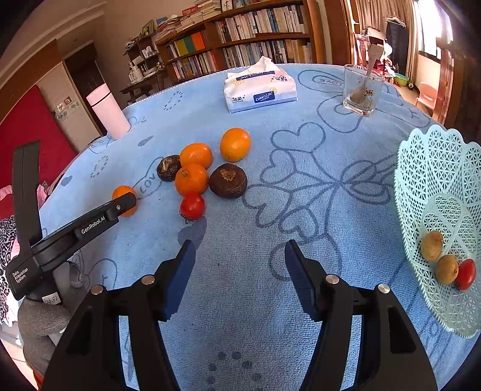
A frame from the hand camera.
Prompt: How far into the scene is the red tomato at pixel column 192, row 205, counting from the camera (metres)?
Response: around 0.178 m

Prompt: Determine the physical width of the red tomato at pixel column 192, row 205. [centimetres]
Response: around 2.4 cm

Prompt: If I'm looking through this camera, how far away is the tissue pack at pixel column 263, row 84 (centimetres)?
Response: around 26.9 cm

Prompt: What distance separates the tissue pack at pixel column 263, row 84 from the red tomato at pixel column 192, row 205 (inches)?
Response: around 9.2 in

